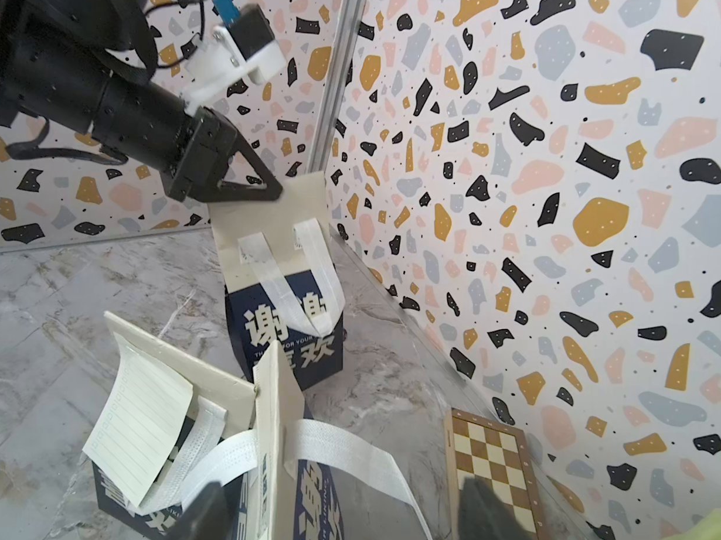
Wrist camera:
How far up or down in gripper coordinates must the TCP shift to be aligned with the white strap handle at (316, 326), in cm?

Down: 15.8 centimeters

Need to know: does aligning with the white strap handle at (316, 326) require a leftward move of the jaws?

Yes

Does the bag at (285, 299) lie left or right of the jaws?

Left

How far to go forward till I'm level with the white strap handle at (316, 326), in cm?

Approx. 31.3 centimeters

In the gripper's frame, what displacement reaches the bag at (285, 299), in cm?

Left: 6.9 centimeters; down: 12.4 centimeters; forward: 30.9 centimeters

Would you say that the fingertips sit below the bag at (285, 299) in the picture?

Yes

